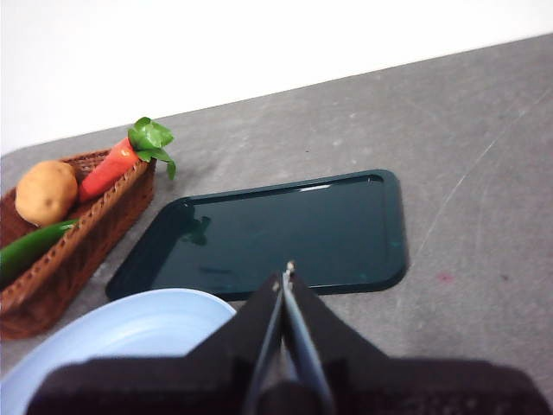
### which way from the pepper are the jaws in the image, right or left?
right

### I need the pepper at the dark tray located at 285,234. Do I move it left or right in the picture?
right

